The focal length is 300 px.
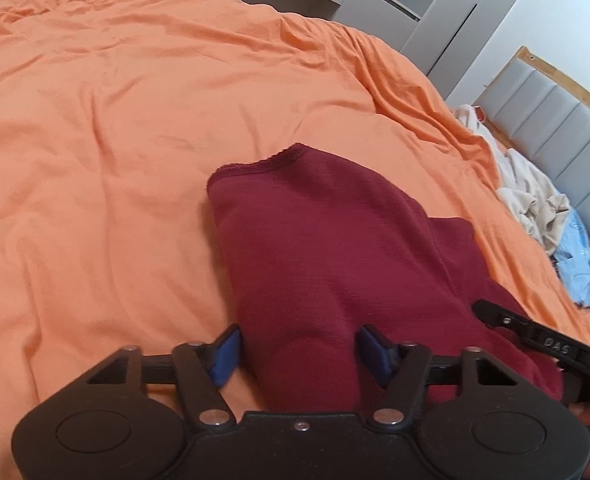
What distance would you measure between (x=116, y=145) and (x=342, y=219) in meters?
0.211

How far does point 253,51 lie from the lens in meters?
0.570

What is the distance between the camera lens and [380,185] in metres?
0.230

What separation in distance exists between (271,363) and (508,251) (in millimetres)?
495

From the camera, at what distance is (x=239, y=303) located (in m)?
0.156

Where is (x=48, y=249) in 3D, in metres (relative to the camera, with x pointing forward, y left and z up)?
(0.140, 0.156, -0.003)

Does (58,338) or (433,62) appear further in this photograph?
(433,62)

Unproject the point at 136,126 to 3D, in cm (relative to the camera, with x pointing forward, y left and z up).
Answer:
(25.2, 15.9, 11.6)

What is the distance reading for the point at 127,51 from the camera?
371mm

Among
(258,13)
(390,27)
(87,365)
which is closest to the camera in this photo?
(87,365)

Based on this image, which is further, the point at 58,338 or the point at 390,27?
the point at 390,27

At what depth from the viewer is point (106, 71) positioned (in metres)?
0.303

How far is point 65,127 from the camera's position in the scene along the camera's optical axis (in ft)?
0.673

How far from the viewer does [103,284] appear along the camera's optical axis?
0.145 meters

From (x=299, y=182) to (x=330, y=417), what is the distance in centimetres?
18.1

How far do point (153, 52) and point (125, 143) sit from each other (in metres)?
0.304

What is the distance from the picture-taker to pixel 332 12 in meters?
1.317
